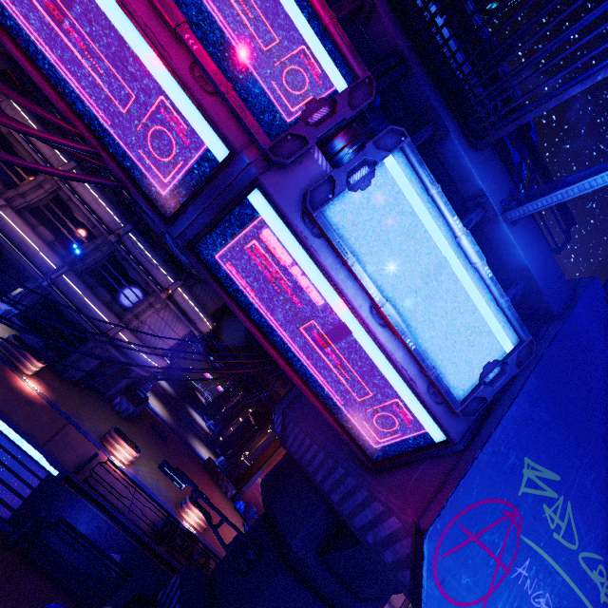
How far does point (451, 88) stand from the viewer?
14.4 ft

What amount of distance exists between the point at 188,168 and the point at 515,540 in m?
6.94

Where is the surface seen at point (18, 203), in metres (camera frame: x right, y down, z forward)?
(-17.77, -6.24, 18.92)

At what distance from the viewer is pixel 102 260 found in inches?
821

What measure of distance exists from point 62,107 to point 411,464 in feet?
23.1

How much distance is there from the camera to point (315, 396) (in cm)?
482

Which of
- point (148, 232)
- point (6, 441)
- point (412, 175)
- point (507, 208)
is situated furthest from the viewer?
point (148, 232)

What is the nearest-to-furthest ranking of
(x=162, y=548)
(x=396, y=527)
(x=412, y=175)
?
(x=412, y=175) < (x=396, y=527) < (x=162, y=548)

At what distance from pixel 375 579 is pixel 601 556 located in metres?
4.05

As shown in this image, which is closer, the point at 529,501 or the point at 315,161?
the point at 315,161

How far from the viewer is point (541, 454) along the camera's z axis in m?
4.80

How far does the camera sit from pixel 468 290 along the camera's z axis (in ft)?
13.7

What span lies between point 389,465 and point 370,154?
4707mm

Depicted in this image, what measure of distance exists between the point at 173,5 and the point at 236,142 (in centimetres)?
129

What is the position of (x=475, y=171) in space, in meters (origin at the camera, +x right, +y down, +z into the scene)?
(2.65, -2.05, 4.70)

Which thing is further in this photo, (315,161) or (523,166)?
(523,166)

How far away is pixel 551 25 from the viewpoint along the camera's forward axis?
3295mm

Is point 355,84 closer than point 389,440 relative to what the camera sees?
Yes

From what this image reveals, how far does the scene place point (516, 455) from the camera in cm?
458

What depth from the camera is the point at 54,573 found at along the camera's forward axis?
9.29 metres

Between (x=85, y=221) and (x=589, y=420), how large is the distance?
26.1m

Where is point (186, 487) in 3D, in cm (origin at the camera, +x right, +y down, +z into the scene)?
(-864, 1353, 2238)

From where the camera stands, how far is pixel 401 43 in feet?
14.0
